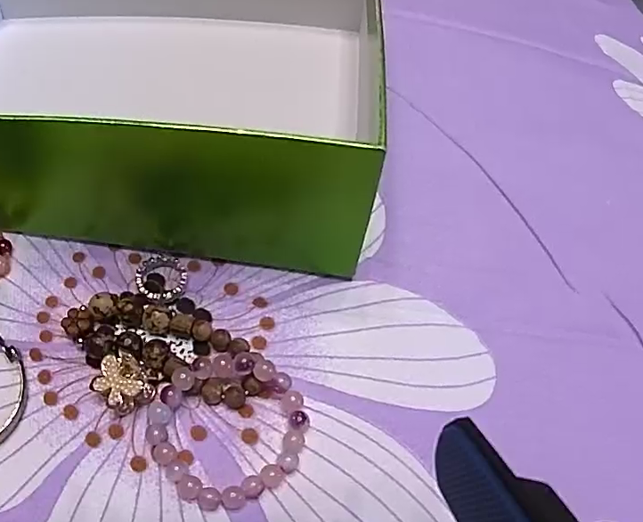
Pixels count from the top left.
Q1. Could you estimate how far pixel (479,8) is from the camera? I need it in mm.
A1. 408 millimeters

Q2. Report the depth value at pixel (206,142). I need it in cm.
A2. 17.6 centimeters

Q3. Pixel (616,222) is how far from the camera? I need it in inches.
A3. 11.0 inches

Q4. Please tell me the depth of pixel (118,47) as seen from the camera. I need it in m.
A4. 0.321 meters

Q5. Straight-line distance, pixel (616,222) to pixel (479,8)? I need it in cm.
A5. 22.6 centimeters

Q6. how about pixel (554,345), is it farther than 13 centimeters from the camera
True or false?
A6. true

